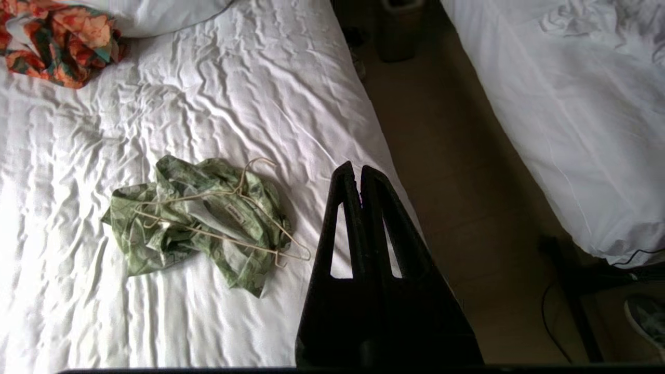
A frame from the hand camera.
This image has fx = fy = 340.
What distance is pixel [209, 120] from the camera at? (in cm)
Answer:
about 87cm
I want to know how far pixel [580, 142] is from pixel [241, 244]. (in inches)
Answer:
about 33in
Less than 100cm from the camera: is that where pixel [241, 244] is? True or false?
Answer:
true
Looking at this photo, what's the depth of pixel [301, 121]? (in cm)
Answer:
about 84cm
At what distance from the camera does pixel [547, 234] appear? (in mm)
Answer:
about 1278mm
